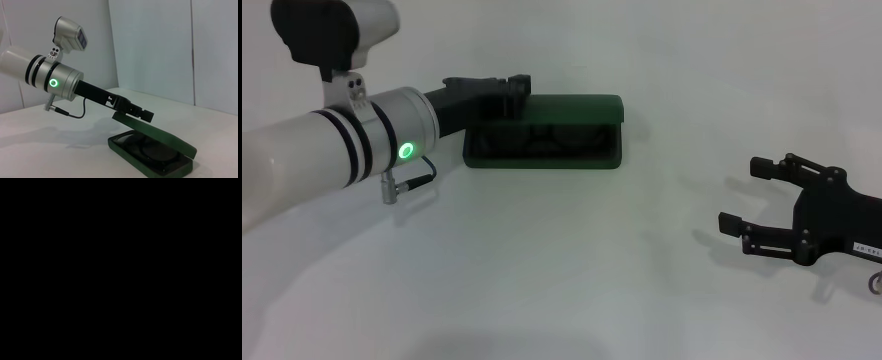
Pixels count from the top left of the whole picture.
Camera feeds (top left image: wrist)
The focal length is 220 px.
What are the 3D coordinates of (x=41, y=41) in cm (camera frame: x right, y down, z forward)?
(-27.5, -16.6, 78.2)

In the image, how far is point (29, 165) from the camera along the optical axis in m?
0.412

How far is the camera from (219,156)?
0.391m

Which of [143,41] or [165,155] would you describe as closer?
[165,155]

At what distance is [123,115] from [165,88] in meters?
0.369

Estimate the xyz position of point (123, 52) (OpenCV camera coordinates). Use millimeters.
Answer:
(10, -146, 882)

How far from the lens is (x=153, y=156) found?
370mm

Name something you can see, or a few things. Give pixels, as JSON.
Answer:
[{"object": "glasses", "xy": [148, 149]}]

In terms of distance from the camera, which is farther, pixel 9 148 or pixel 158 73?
pixel 158 73

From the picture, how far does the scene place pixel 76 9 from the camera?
2.750 ft

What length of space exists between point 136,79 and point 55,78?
52.6 centimetres

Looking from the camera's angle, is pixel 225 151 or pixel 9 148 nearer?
pixel 225 151

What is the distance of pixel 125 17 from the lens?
822 mm

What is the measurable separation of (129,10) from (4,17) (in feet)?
1.328

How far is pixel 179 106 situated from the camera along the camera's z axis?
66.5 cm

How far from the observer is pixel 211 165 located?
0.369 meters

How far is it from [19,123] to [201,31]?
0.544 m

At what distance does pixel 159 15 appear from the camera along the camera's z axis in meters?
0.678
